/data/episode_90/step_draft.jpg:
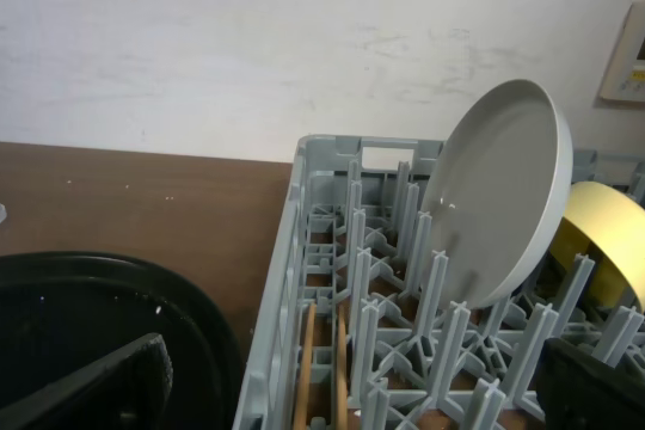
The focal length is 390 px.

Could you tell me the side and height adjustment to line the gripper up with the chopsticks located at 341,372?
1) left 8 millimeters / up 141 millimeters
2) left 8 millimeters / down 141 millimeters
2) left 8 millimeters / down 141 millimeters
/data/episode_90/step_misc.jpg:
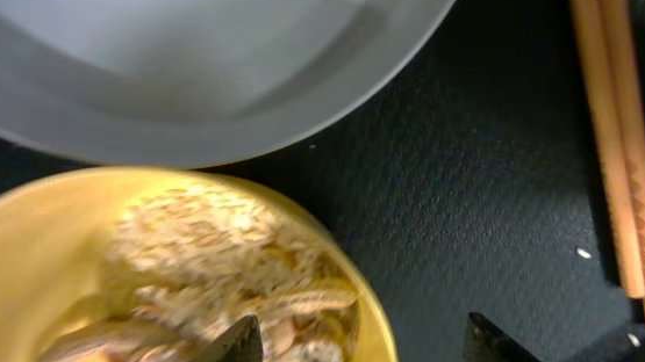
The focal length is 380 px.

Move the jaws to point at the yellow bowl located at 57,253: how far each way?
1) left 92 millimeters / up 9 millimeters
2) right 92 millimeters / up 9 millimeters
1) left 92 millimeters / up 9 millimeters
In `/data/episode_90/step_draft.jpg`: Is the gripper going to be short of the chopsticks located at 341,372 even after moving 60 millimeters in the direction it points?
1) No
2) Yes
2) Yes
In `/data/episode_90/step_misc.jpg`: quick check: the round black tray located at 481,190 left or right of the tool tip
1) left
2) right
2) right
